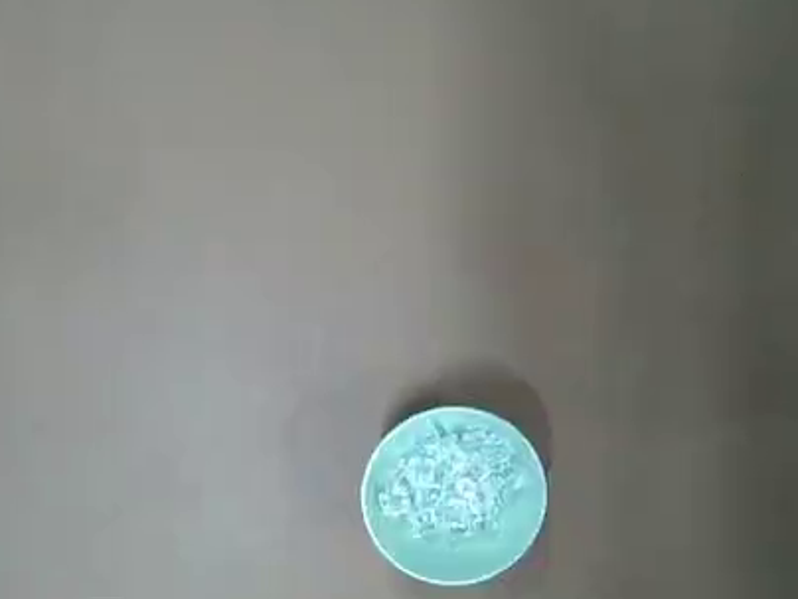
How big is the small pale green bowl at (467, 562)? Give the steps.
Actual size ≈ 13.6 cm
Edge pixels: (362, 497), (546, 497)
Size in the image = 546 − 362 = 184 px
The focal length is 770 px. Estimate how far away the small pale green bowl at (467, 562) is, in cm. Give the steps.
Depth = focal length × actual size / size in the image = 770 × 13.6 / 184 = 56.9 cm
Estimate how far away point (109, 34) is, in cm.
56.1
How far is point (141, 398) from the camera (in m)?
0.598
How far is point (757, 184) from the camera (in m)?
0.577
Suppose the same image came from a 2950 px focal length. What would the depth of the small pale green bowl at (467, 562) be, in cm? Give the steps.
Depth = focal length × actual size / size in the image = 2950 × 13.6 / 184 = 218.0 cm
